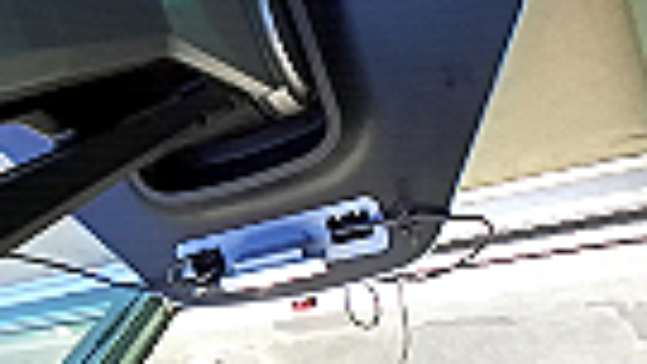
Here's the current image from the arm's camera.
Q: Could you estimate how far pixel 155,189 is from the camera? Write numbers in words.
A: Forty-one centimetres
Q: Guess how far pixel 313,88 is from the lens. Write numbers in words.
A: Thirty-five centimetres
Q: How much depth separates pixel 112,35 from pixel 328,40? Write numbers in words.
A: Seventeen centimetres
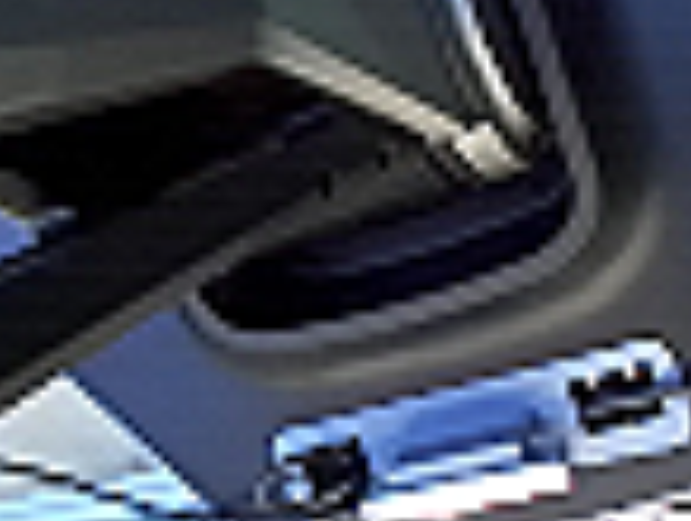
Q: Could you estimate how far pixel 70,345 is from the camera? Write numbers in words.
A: Seventeen centimetres
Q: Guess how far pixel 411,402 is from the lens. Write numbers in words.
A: Forty-three centimetres
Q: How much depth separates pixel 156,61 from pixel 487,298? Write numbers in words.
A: Eighteen centimetres
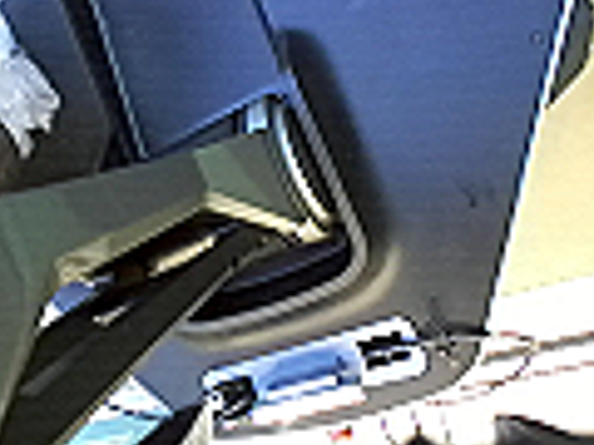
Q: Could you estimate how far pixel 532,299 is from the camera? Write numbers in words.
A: Sixty-one centimetres
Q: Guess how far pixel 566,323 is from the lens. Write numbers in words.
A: Sixty centimetres
